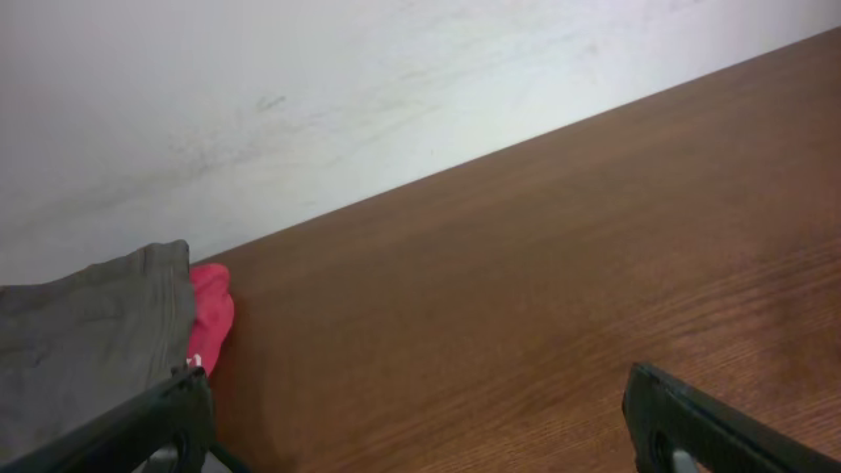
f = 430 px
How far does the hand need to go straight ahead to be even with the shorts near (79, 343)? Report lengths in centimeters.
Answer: Estimated 22.5 centimeters.
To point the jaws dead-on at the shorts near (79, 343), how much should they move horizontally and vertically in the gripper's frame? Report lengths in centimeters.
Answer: You'd move 30.6 centimeters to the left and 17.9 centimeters down.
